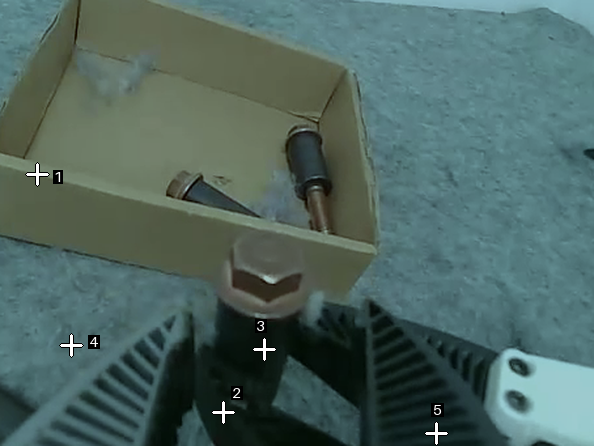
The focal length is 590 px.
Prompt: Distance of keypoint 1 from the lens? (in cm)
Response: about 19.1 cm

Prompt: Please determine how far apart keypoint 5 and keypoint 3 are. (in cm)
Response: about 3.9 cm

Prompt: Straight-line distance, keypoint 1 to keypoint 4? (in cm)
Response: about 5.8 cm

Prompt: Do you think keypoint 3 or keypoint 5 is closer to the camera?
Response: keypoint 5

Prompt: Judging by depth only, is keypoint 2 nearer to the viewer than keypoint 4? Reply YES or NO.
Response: YES

